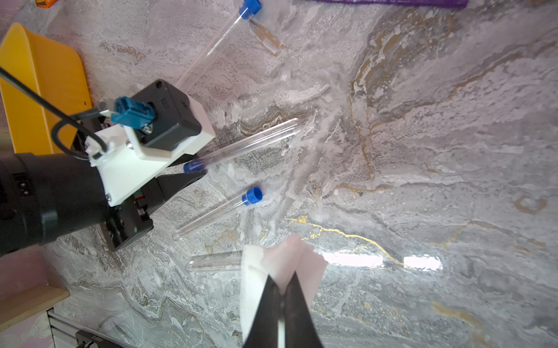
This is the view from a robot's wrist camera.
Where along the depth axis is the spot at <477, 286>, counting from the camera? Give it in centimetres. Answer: 14.7 centimetres
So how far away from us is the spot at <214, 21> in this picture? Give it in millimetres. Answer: 222 millimetres
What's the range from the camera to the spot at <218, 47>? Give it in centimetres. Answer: 22.3 centimetres
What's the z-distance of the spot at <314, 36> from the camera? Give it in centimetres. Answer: 17.7 centimetres
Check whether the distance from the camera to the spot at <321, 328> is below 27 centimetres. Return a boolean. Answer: true
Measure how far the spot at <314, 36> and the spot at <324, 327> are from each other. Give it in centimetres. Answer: 26.8 centimetres
